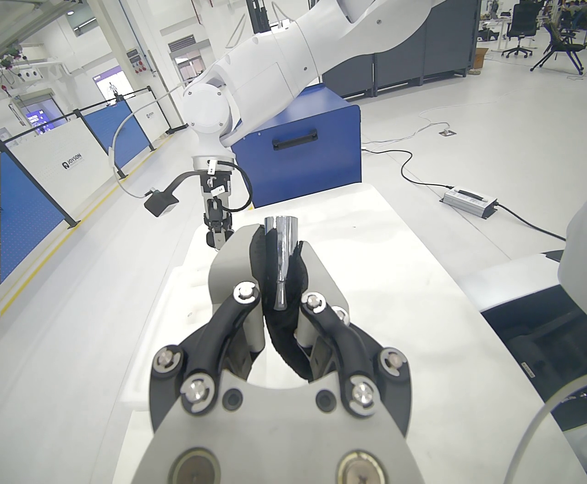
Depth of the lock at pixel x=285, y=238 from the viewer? About 12.2 centimeters from the camera.
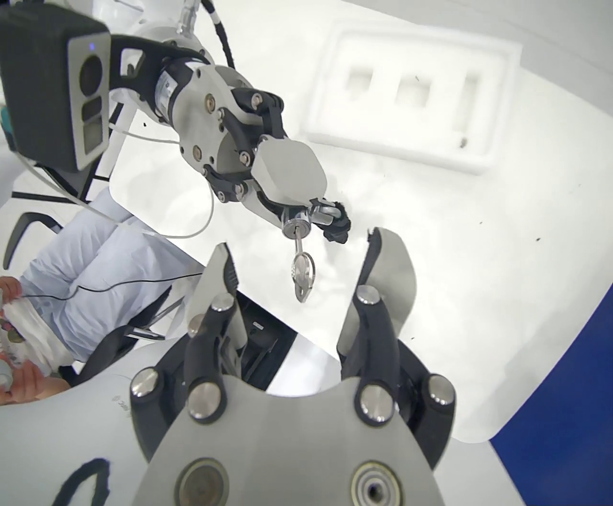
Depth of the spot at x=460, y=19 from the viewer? About 87.3 centimeters from the camera.
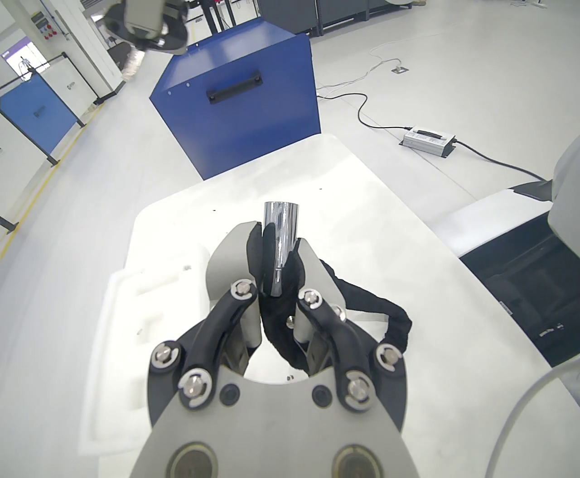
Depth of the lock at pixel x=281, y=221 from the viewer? About 12.0 centimeters from the camera.
